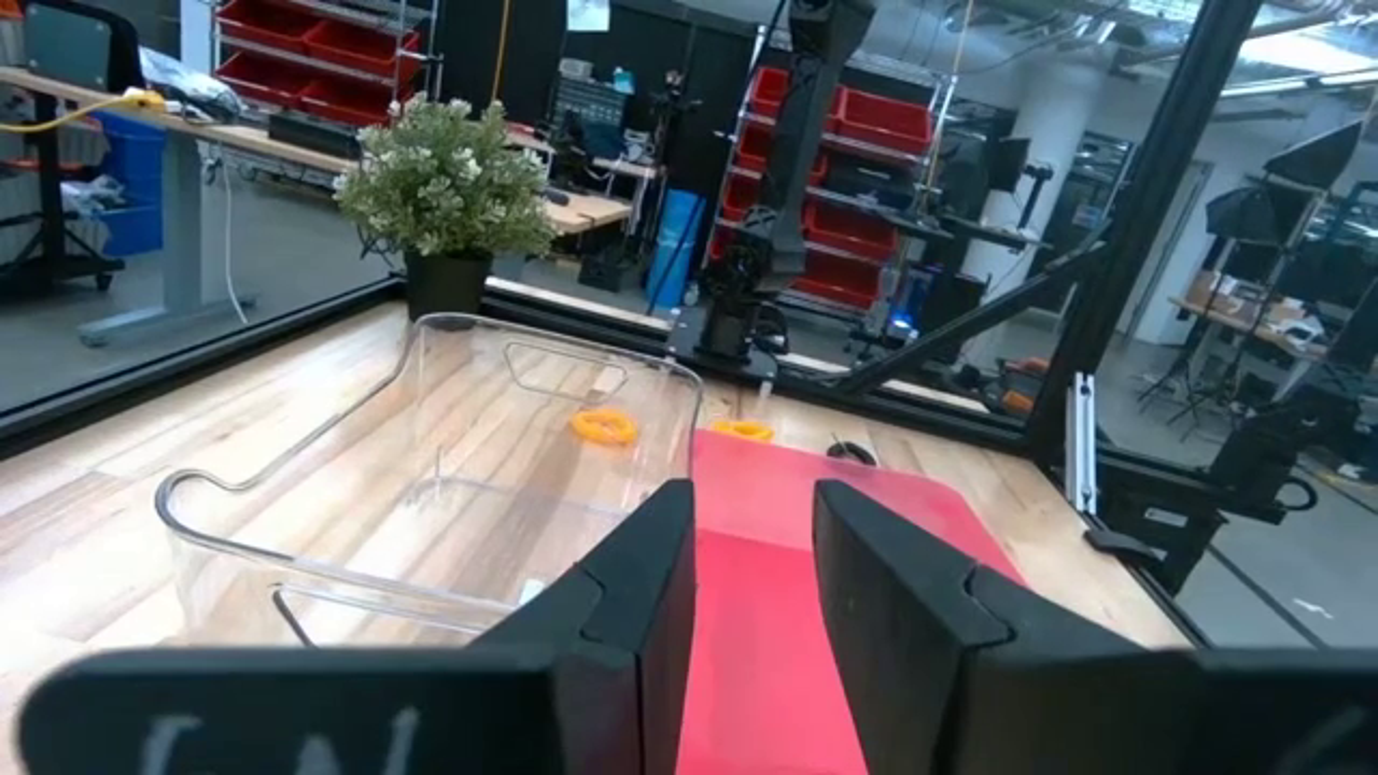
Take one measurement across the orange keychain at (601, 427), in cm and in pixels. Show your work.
Physical size ≈ 5.5 cm
Edge pixels: (571, 427), (636, 427)
Apparent size = 636 - 571 = 65 px
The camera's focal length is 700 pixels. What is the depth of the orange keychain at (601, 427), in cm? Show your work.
Depth = focal length * physical size / apparent size = 700 * 5.5 / 65 = 59.2 cm
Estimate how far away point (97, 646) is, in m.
0.28
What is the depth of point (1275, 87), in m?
3.83
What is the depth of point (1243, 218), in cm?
335.5
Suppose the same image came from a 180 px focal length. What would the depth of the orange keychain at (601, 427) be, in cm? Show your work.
Depth = focal length * physical size / apparent size = 180 * 5.5 / 65 = 15.2 cm
